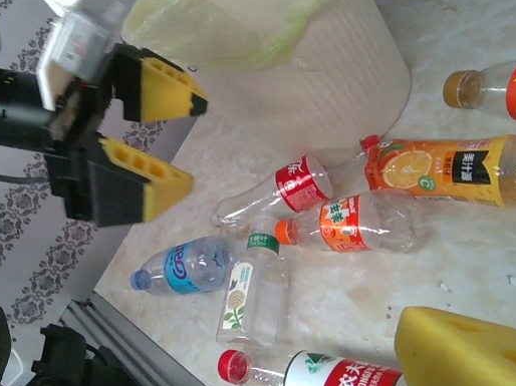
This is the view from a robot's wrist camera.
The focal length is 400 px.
As the wrist camera sees it, which direction, right or left, takes the gripper away from contact with the gold-brown cap located at (453,83)?
A) right
B) left
-> B
Swiping the gold-brown cap located at (453,83) toward the gripper: right or left, from the camera's view?
A) left
B) right
-> A
